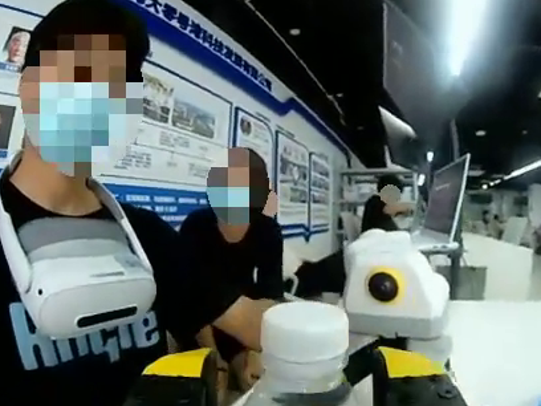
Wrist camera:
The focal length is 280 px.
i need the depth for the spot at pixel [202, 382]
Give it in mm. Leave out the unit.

77

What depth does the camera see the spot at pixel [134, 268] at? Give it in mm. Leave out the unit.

284

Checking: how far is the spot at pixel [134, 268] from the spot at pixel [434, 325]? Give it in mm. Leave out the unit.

295

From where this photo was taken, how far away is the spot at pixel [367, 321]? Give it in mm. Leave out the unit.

185

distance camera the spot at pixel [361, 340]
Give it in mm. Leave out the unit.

188

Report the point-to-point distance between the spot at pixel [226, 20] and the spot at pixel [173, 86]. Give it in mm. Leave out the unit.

854

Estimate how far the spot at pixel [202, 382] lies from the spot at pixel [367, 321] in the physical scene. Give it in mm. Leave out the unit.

147

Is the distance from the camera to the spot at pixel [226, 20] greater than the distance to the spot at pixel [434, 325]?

yes

